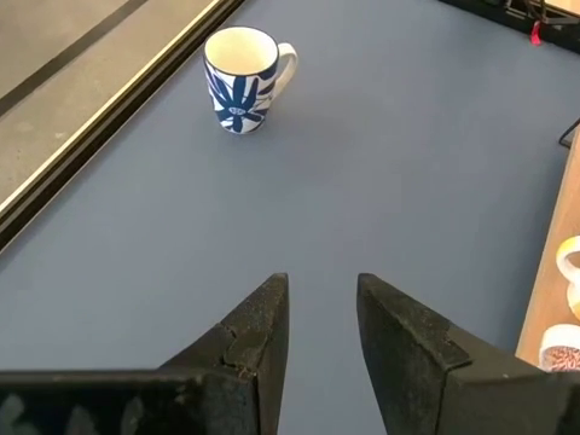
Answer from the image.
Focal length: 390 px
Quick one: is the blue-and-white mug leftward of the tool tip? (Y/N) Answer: Y
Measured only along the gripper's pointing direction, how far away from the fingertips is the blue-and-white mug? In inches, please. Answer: 15.5 in
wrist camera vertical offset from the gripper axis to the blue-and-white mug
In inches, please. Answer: 2.8 in up
